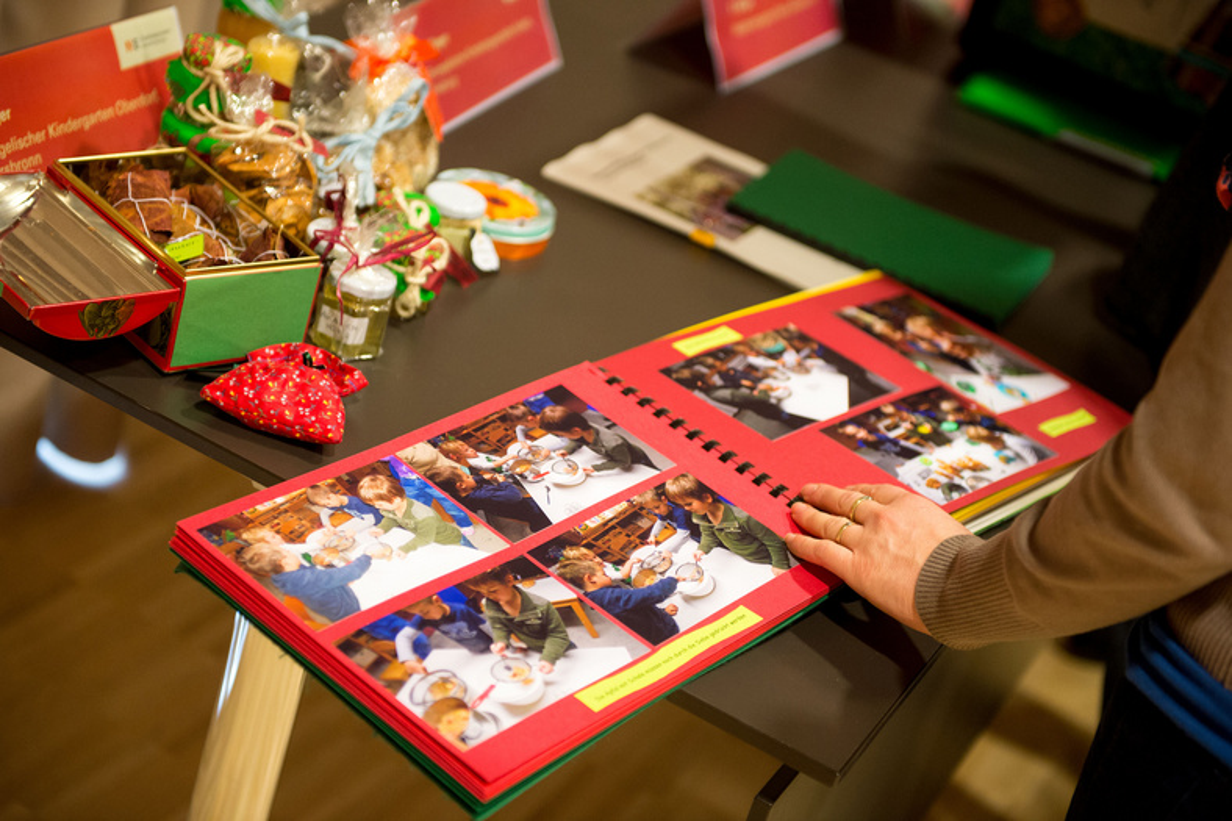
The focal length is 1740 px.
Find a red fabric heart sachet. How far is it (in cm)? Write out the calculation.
Position in the image: (288, 391)
Opposite edges: (202, 388), (363, 387)
Apparent size = sqrt((363 - 202)**2 + (388 - 387)**2) = 161 px
Physical size ~ 10.5 cm
Depth = focal length * physical size / apparent size = 1740 * 10.5 / 161 = 113.5 cm
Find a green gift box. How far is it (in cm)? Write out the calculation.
Position in the image: (211, 290)
Opposite edges: (68, 158), (277, 343)
Apparent size = sqrt((277 - 68)**2 + (343 - 158)**2) = 279 px
Physical size ~ 18.5 cm
Depth = focal length * physical size / apparent size = 1740 * 18.5 / 279 = 115.4 cm
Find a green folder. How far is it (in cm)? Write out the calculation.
Position in the image: (893, 235)
Opposite edges: (746, 185), (1034, 288)
Apparent size = sqrt((1034 - 746)**2 + (288 - 185)**2) = 306 px
Physical size ~ 27.4 cm
Depth = focal length * physical size / apparent size = 1740 * 27.4 / 306 = 155.8 cm
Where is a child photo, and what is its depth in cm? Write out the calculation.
Position in the image: (350, 541)
Opposite edges: (225, 554), (485, 526)
Apparent size = sqrt((485 - 225)**2 + (554 - 526)**2) = 262 px
Physical size ~ 15.9 cm
Depth = focal length * physical size / apparent size = 1740 * 15.9 / 262 = 105.6 cm
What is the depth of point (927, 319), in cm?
145.4
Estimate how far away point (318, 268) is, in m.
1.17
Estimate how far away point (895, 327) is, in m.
1.43
